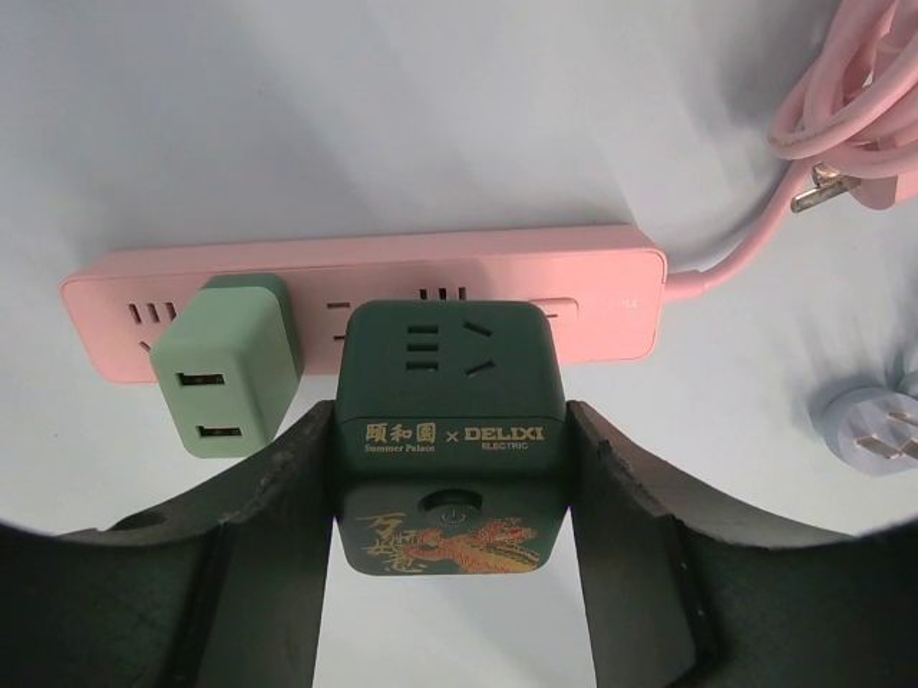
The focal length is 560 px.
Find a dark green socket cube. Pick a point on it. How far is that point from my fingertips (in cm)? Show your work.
Where the fingertips would meet: at (456, 415), depth ≈ 14.9 cm
Dark green socket cube: at (453, 466), depth ≈ 12.1 cm
Ahead = object depth − fingertip depth = 12.1 − 14.9 = -2.8 cm
Right of the fingertips ≈ 0.0 cm
Down from the fingertips ≈ 0.8 cm
Distance = √(ahead² + right² + down²) = √((-2.8)² + 0.0² + 0.8²) = 2.9 cm
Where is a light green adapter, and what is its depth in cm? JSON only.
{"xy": [227, 361], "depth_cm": 16.0}
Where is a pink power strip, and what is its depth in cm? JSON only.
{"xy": [594, 278], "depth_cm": 19.5}
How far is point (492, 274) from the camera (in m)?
0.19
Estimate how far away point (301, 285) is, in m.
0.19
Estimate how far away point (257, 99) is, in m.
0.18
